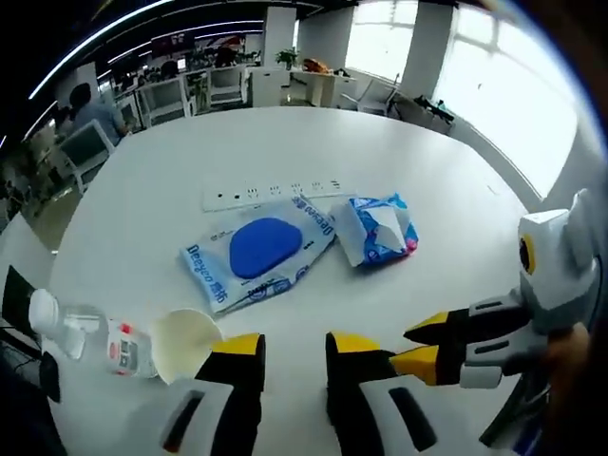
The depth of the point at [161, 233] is 20.0 cm.
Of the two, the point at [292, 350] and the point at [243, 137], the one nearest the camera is the point at [292, 350].
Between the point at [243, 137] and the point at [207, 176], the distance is 14.0 cm.
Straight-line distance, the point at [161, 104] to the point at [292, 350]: 229.2 cm.
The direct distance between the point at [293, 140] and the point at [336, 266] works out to 27.6 cm.
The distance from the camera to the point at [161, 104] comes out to 127.4 cm.
